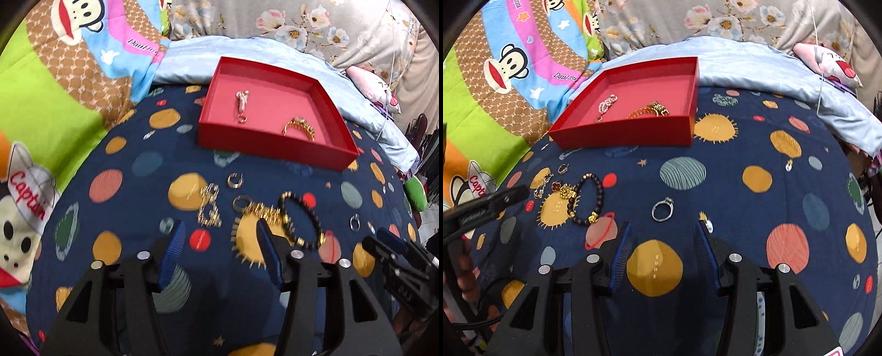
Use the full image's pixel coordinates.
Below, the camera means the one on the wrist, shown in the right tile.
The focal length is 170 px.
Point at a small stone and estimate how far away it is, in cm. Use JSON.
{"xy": [661, 209], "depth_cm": 15.9}
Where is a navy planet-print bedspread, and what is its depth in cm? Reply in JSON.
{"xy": [745, 142], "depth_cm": 19.9}
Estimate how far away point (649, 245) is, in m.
0.138
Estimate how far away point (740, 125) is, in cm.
22.5
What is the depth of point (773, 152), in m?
0.181
